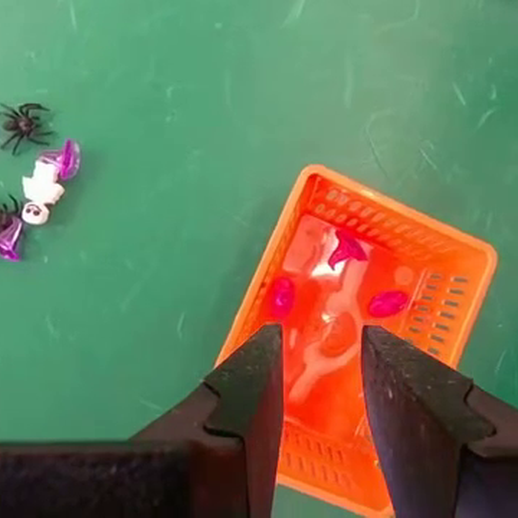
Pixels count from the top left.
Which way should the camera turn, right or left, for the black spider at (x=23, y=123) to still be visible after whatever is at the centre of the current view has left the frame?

left

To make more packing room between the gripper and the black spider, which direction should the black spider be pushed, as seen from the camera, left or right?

left

